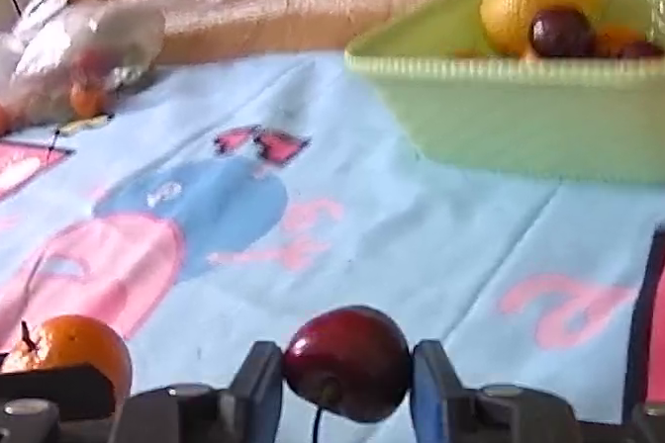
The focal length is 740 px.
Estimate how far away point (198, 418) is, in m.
0.102
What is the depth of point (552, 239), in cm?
24.7
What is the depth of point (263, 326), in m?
0.255
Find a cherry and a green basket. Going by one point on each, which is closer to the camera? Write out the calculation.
Cherry: at (348, 364), depth ~ 13.9 cm
Green basket: at (569, 115), depth ~ 25.0 cm
Compare the depths: 13.9 < 25.0
Closer to the camera: cherry
